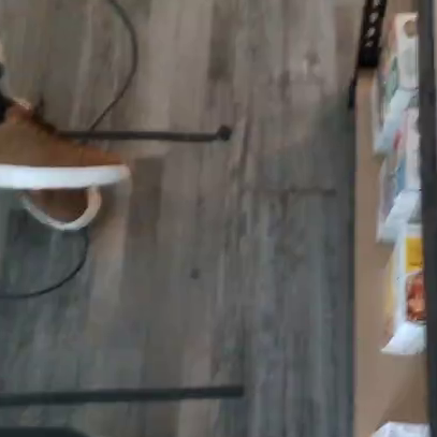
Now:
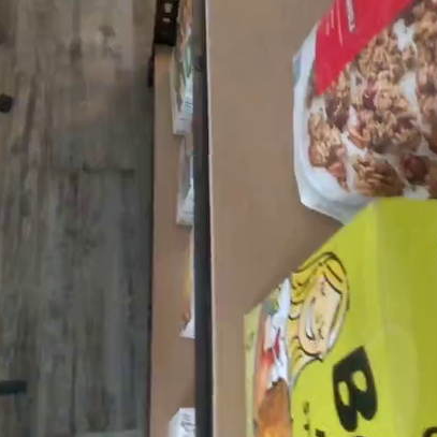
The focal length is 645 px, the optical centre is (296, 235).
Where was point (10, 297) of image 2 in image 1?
[229, 308]
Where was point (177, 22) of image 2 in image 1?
[379, 45]
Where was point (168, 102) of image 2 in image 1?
[368, 124]
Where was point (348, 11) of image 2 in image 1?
out of view
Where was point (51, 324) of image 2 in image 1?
[264, 334]
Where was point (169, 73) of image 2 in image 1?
[370, 96]
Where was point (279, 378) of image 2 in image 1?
out of view
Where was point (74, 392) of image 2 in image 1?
[284, 398]
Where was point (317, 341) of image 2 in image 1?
out of view
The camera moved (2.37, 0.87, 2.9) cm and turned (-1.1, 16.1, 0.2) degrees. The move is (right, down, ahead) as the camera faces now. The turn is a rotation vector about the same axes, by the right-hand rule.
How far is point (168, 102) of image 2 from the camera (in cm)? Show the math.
In image 1: (368, 124)
Lens distortion: small
Corrected for the turn = (368, 124) rotated by (1.1, -16.1, -0.2) degrees = (185, 110)
Shift in x = 185 − 168 = 17 px
Pixels from centre = 185 − 296 = -111 px
Depth = (focal length × move right − pixels from centre × move ahead) / shift = (645 × 2.37 − (-111) × 2.9) / 17 = (1528.65 − (-321.9)) / 17 = 1850.55 / 17 = 108.9 cm
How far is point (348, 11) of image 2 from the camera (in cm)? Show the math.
In image 1: out of view, so can't triangulate
Estimated depth ≈ 30.0 cm
